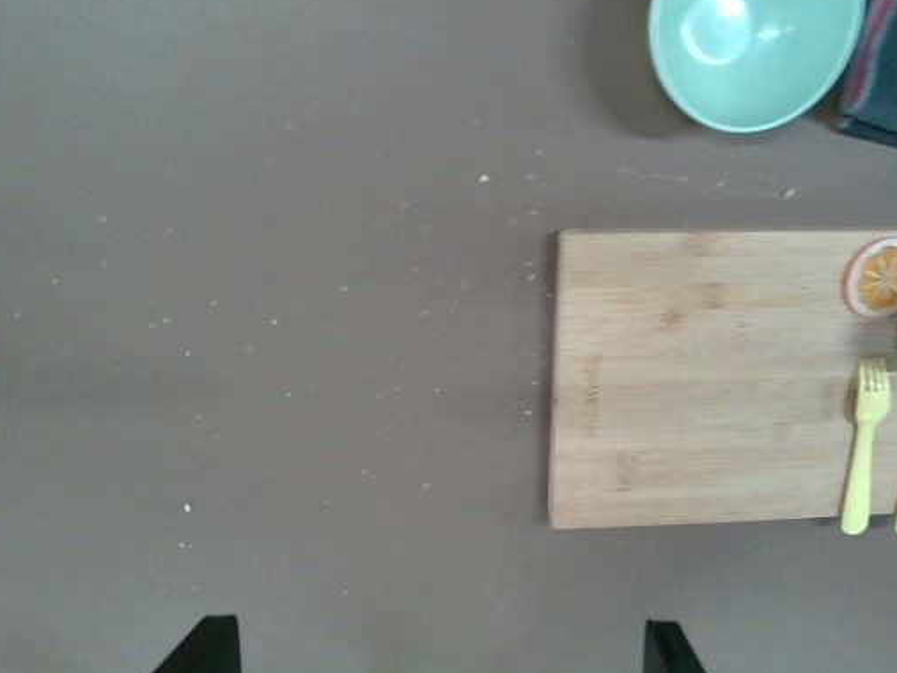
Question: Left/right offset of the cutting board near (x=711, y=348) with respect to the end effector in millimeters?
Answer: right 172 millimeters

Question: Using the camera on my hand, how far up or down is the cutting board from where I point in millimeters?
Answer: up 49 millimeters

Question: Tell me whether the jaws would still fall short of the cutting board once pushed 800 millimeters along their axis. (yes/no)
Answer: no

